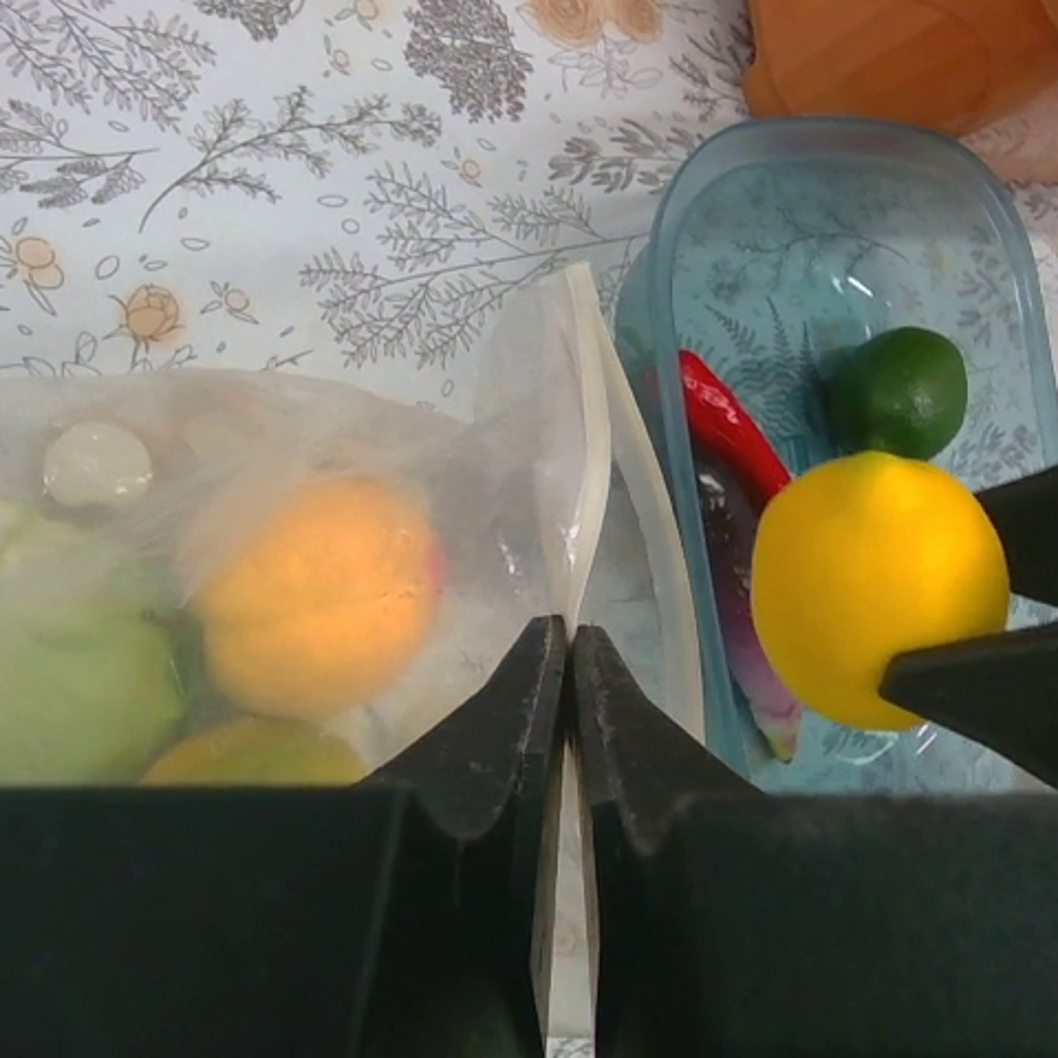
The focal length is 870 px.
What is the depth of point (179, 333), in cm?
30.6
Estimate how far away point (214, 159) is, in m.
0.313
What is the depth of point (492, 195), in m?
0.371
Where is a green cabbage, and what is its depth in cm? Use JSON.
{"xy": [31, 673], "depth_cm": 21.9}
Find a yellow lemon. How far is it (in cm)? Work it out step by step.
Location: (880, 556)
Endpoints: (782, 681), (959, 482)
Span in the image = sqrt((959 - 782)^2 + (681 - 482)^2) = 266 px
True span: about 6.8 cm
Depth = focal length * true span / span in the image = 870 * 6.8 / 266 = 22.2 cm
